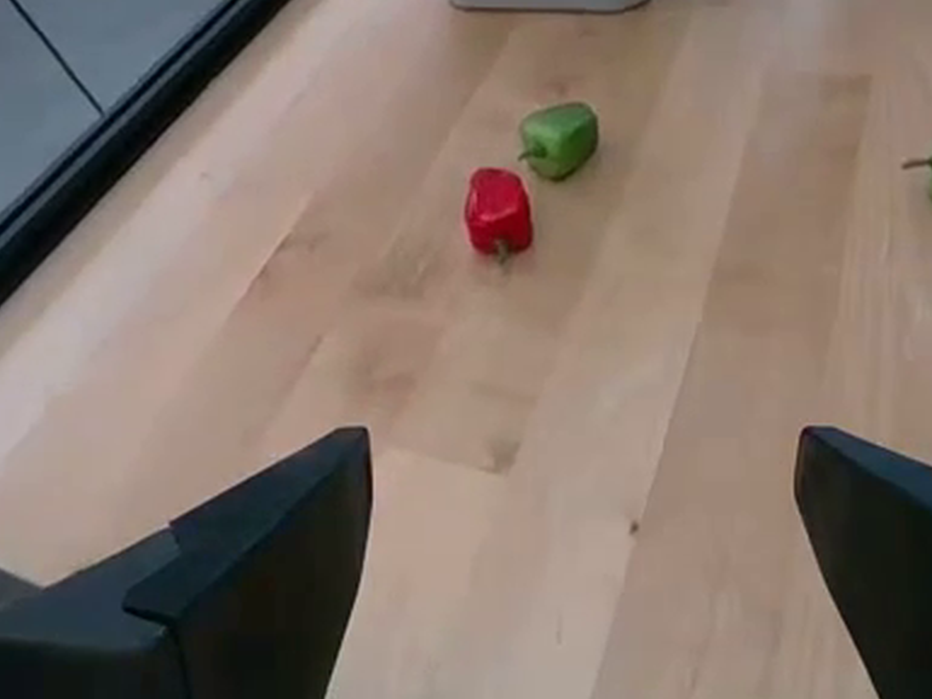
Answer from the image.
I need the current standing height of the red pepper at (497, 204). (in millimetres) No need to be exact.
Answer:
It's 24 mm tall.
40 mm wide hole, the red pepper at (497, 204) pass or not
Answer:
yes
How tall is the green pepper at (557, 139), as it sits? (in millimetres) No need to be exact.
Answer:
Its top is 23 mm up.
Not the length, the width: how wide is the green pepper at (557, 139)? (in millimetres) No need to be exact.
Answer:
About 36 mm across.
